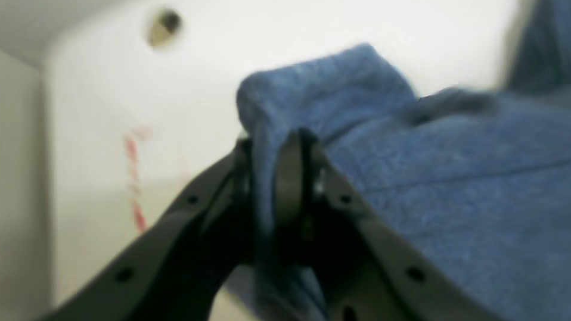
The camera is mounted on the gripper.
Depth order question: does the spot at (81, 37) come after the spot at (281, 217) going away from the camera?
yes

what depth is the spot at (179, 84) at
Answer in cm. Roughly is fine. Write numbers in words.
forty-five centimetres

Which object, the spot at (137, 47) or the spot at (123, 242), has more distance to the camera?
the spot at (137, 47)

Can you measure the spot at (148, 52) to the spot at (81, 37), in cm? Roughly is fine. Write numbers in words.
seventeen centimetres

